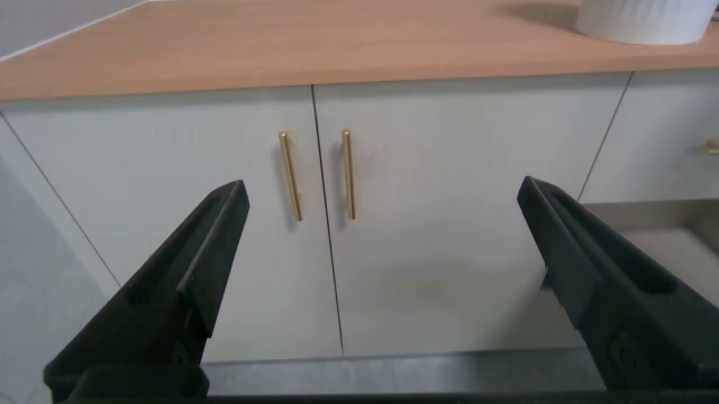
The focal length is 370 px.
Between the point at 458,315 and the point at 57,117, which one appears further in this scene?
the point at 458,315

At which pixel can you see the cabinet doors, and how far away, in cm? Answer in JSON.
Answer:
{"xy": [449, 225], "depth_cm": 58.8}

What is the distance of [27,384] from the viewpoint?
0.535 meters

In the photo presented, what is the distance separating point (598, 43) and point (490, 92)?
160 millimetres

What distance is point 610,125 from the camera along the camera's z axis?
0.483 metres

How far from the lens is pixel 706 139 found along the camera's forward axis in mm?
500

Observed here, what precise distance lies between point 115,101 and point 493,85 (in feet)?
1.505

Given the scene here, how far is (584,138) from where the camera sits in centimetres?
49.4

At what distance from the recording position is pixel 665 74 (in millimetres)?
440

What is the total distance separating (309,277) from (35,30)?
57.3 cm

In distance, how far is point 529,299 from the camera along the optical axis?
2.373ft

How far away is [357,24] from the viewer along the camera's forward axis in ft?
1.986

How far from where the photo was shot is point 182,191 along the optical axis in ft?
1.764

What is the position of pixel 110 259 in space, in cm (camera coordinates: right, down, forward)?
(-41.6, 9.3, 63.1)

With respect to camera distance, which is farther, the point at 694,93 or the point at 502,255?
the point at 502,255

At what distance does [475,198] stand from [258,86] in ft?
1.126

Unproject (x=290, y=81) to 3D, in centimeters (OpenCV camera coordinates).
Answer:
(-7.3, -14.3, 42.4)

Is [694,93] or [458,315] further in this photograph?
[458,315]
